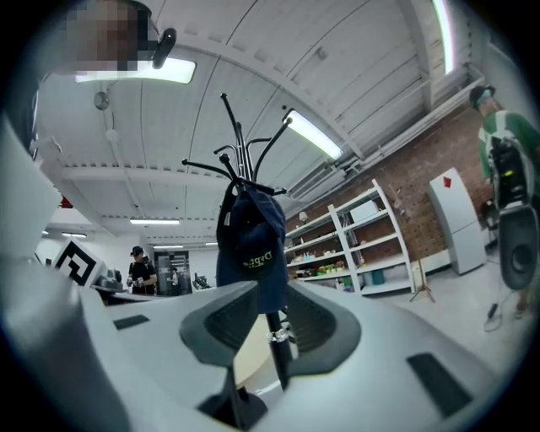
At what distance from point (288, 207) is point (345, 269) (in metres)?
2.570

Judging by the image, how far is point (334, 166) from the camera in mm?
2440

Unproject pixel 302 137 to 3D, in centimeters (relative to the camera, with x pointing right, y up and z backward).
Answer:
(48.9, 133.7, -184.0)

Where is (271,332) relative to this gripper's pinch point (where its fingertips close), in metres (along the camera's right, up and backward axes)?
(0.004, -0.207, -0.128)

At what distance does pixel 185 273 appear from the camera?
14.510 feet

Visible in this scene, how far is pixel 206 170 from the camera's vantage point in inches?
80.67

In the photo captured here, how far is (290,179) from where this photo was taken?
9.567 ft

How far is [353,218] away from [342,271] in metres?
1.149

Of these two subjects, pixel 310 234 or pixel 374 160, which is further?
pixel 310 234

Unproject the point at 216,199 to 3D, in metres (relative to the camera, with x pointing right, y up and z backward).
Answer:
(-1.368, 0.481, -2.957)

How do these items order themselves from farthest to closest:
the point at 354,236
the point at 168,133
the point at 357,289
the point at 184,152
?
the point at 354,236 → the point at 357,289 → the point at 184,152 → the point at 168,133

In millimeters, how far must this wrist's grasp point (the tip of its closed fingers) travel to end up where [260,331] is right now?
818

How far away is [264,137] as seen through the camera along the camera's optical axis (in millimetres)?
1727

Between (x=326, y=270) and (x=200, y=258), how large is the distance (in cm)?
497.7

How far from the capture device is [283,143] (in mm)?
1897

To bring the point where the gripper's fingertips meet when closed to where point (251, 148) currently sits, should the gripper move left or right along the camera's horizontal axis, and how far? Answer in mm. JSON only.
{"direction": "left", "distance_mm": 321}

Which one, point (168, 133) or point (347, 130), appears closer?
point (168, 133)

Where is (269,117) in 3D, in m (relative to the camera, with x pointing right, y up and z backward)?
(-0.037, 1.349, -1.434)

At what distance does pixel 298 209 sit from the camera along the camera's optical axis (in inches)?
157.91

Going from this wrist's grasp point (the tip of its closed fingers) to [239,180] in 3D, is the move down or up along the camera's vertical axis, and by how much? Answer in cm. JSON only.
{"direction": "up", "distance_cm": 14.6}

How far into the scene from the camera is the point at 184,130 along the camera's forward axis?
126.4 centimetres

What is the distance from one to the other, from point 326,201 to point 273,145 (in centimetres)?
206.9

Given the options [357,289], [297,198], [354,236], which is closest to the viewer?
[357,289]

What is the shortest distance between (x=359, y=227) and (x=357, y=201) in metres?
0.676

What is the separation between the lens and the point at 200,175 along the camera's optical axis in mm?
2069

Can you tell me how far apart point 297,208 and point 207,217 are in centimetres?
285.5
